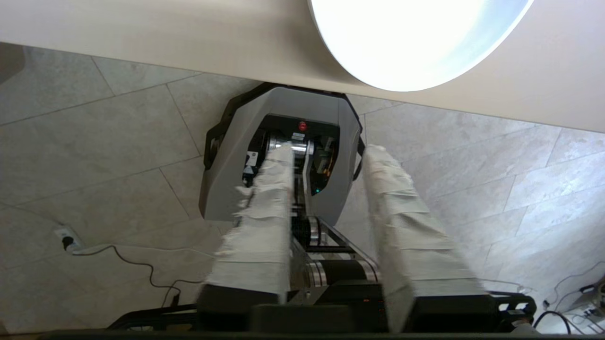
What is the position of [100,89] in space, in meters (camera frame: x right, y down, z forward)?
(-0.697, -0.292, 1.042)

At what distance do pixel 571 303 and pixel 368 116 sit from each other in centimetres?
342.3

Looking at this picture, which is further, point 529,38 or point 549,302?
point 549,302

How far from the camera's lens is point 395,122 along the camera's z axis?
4.508 ft

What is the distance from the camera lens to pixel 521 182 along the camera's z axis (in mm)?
1803

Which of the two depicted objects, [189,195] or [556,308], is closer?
[189,195]

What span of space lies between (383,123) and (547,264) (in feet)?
7.30

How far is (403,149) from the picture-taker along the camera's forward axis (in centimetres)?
147.1

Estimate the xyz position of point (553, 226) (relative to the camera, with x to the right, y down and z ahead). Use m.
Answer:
(1.771, 0.372, 2.179)

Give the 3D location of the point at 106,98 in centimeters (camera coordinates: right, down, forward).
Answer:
(-69.1, -26.5, 106.3)

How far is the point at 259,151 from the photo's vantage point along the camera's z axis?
1083mm

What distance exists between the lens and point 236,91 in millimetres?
1146

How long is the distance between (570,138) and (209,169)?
74.04 inches

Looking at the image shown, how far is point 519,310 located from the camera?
63.0 cm

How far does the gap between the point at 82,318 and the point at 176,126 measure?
4.623ft

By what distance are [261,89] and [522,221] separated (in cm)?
203.4

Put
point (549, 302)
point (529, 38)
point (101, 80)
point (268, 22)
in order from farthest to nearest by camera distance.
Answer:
point (549, 302)
point (101, 80)
point (529, 38)
point (268, 22)

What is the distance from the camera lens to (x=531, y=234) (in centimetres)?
218.3

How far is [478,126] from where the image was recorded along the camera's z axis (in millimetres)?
1487

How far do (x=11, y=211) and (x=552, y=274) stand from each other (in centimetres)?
369.5

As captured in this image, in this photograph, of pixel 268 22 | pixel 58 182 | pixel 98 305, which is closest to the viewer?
pixel 268 22

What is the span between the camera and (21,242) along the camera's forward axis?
1346 millimetres

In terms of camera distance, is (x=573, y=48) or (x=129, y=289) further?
(x=129, y=289)
